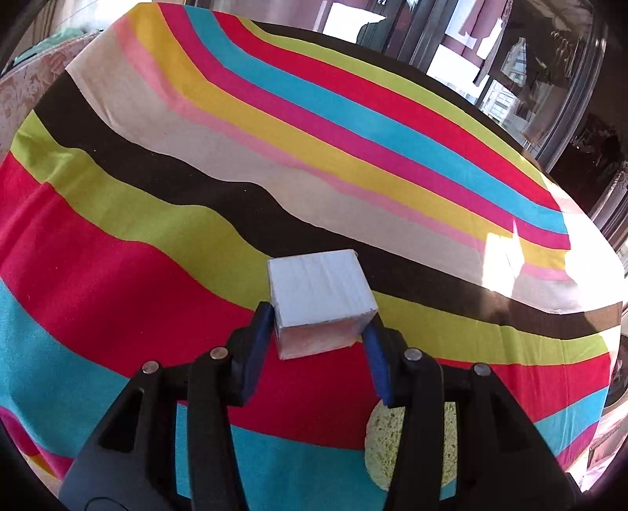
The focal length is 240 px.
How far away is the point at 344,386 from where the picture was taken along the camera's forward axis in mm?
108

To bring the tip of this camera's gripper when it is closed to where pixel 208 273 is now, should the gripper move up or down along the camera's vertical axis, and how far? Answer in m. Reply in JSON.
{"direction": "up", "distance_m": 0.020}

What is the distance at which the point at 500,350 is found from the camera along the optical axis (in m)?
0.15

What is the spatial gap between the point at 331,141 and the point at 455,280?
19.2cm

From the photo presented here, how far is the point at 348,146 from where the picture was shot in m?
0.26

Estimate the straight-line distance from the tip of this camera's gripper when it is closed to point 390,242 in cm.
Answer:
9.4

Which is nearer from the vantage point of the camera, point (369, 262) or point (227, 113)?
point (369, 262)

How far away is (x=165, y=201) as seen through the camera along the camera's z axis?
0.12 metres

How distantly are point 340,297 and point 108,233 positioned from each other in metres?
0.11

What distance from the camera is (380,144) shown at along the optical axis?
277 mm

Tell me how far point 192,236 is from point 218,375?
0.07 metres

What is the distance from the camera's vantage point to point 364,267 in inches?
6.53

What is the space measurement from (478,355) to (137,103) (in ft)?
1.15

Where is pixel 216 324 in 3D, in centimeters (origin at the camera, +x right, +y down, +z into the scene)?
(-5.0, 3.9, 10.9)

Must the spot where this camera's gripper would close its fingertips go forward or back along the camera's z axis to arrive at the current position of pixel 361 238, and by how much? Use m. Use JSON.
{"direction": "forward", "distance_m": 0.055}

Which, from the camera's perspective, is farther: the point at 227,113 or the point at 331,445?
the point at 227,113

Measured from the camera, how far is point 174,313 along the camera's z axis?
0.10 metres

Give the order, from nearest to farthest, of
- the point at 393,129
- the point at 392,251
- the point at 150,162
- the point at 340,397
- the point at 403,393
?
the point at 403,393 < the point at 340,397 < the point at 150,162 < the point at 392,251 < the point at 393,129

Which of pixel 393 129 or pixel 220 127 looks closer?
pixel 220 127

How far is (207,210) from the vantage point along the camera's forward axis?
0.12 meters

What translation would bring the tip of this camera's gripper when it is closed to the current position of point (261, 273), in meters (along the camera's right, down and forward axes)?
(-0.032, -0.019, 0.007)

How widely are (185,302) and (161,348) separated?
2.7cm

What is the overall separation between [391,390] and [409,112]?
14.22 inches

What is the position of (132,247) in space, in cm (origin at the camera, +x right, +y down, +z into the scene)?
(-8.4, 0.1, 8.7)

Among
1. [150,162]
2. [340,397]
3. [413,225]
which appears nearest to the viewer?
[340,397]

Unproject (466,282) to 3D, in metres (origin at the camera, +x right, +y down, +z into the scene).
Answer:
(0.135, 0.034, 0.189)

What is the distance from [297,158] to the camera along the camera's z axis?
0.22 metres
